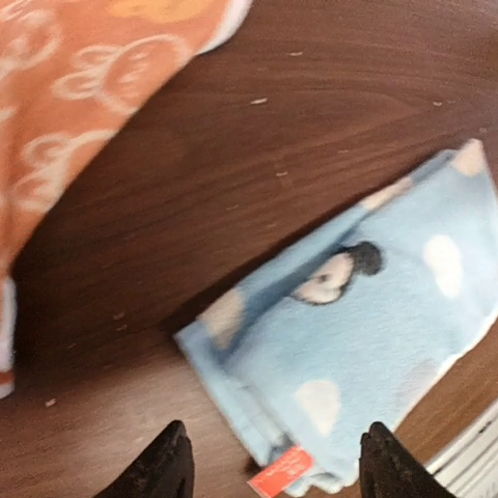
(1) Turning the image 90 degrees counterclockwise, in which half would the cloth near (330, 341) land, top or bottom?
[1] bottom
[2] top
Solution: [2]
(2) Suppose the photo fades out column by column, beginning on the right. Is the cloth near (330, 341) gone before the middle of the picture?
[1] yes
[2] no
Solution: [1]
